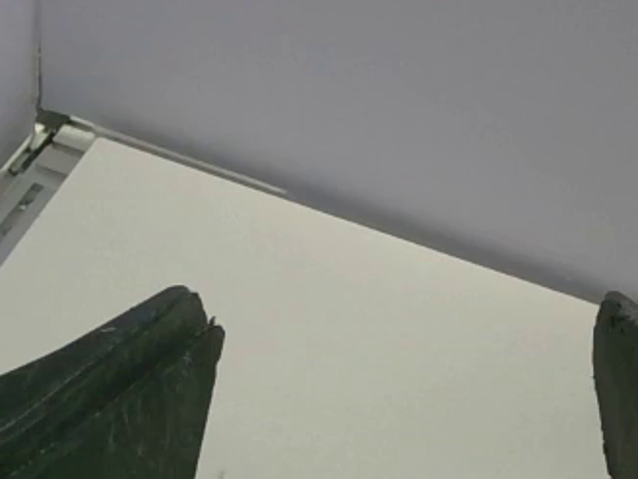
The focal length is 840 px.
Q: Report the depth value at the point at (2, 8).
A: 626 mm
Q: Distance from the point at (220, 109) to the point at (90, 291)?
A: 177 mm
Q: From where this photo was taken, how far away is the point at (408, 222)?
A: 714 mm
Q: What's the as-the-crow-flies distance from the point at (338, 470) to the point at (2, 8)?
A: 401 mm
